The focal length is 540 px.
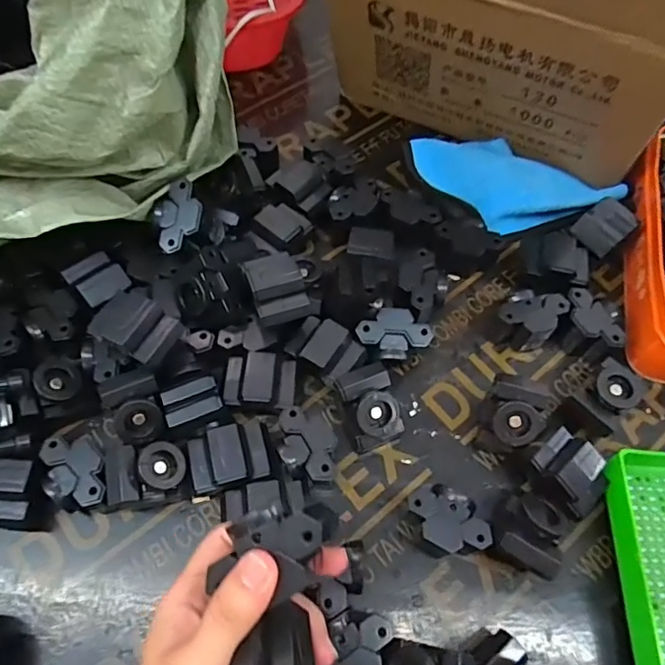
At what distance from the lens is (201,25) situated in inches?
15.50

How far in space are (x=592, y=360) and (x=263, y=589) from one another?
33.8 centimetres

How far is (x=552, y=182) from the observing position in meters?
0.495

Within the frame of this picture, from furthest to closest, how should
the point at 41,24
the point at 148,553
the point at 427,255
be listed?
the point at 427,255
the point at 148,553
the point at 41,24

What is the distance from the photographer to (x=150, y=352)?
36.9cm

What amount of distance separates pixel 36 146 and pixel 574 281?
1.352ft

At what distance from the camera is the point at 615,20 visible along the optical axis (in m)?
0.356

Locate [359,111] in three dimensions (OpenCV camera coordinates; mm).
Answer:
(29, -236, 578)

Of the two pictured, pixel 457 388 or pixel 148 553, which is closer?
pixel 148 553

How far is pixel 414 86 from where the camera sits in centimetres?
50.5

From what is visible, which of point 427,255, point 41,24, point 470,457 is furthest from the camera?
point 427,255

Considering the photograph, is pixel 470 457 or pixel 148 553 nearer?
pixel 148 553

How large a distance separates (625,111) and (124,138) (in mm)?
372

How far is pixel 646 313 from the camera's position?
43.1 cm

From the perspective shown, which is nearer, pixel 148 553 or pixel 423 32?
pixel 148 553

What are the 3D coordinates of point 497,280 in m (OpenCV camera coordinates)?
(0.148, -0.047, 0.484)

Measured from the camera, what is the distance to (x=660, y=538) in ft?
1.242

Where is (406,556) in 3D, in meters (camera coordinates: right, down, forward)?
(0.052, 0.156, 0.377)

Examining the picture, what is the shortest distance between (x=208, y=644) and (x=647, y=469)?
335mm

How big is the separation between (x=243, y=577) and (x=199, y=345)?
21.4 centimetres

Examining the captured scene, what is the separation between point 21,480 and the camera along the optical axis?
35.3 cm

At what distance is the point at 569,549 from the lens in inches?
15.07

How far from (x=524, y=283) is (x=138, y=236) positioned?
0.330 m
